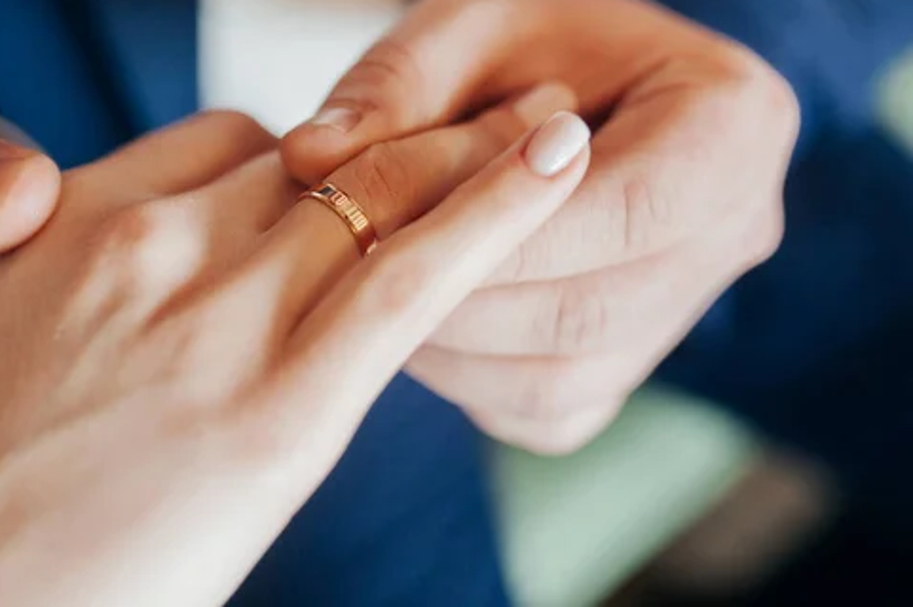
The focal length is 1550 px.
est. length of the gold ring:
1.8 cm
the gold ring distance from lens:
34.0 cm
